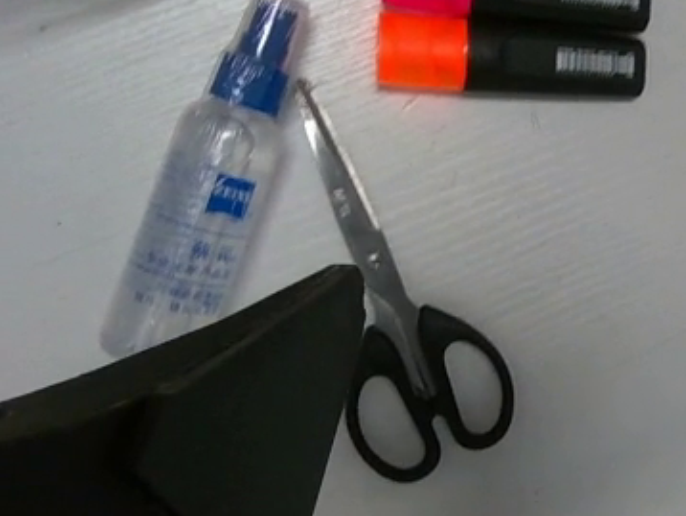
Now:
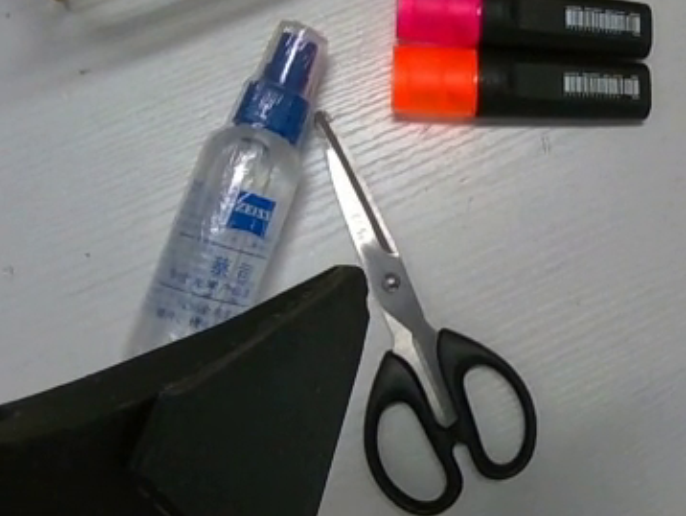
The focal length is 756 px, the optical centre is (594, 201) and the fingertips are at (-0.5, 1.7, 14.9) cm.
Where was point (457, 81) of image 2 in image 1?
[445, 53]
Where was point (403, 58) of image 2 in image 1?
[389, 26]
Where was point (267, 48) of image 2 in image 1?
[243, 16]
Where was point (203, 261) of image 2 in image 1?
[182, 245]
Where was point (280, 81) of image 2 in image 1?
[257, 54]
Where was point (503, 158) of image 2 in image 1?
[490, 132]
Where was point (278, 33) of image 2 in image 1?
[255, 1]
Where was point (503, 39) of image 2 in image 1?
[495, 9]
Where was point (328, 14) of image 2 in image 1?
out of view
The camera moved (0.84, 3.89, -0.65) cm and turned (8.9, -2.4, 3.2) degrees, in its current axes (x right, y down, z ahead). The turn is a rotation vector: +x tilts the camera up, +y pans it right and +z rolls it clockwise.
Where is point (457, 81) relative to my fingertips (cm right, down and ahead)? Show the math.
In image 1: (445, 53)
Lens distortion: small
With the camera's turn undone = (445, 53) rotated by (-8.9, 2.4, -3.2) degrees = (475, 180)
Shift in y = 180 - 81 = 99 px
Pixels from centre = 180 - 201 = -21 px
Depth = (focal length * move down - pixels from centre * move ahead) / shift = (756 * 3.89 - (-21) * (-0.65)) / 99 = (2940.84 - 13.65) / 99 = 2927.19 / 99 = 29.6 cm
Right of the camera = (x - centre x) * depth / focal length = (457 - 594) * 29.6 / 756 = -5.4 cm
Down from the camera = (y - centre y) * depth / focal length = (81 - 201) * 29.6 / 756 = -4.7 cm
From the fingertips = (right, down, depth) - fingertips = (-5.4, -4.7, 29.6) - (-0.5, 1.7, 14.9) = (-4.9, -6.4, 14.7) cm
Would the fingertips close on that exact spot? no
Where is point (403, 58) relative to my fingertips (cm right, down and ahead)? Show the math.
In image 1: (389, 26)
Lens distortion: small
With the camera's turn undone = (389, 26) rotated by (-8.9, 2.4, -3.2) degrees = (421, 158)
Shift in y = 158 - 58 = 100 px
Pixels from centre = 158 - 201 = -43 px
Depth = (focal length * move down - pixels from centre * move ahead) / shift = (756 * 3.89 - (-43) * (-0.65)) / 100 = (2940.84 - 27.95) / 100 = 2912.89 / 100 = 29.1 cm
Right of the camera = (x - centre x) * depth / focal length = (403 - 594) * 29.1 / 756 = -7.4 cm
Down from the camera = (y - centre y) * depth / focal length = (58 - 201) * 29.1 / 756 = -5.5 cm
From the fingertips = (right, down, depth) - fingertips = (-7.4, -5.5, 29.1) - (-0.5, 1.7, 14.9) = (-6.9, -7.2, 14.2) cm
Would the fingertips close on that exact spot? no
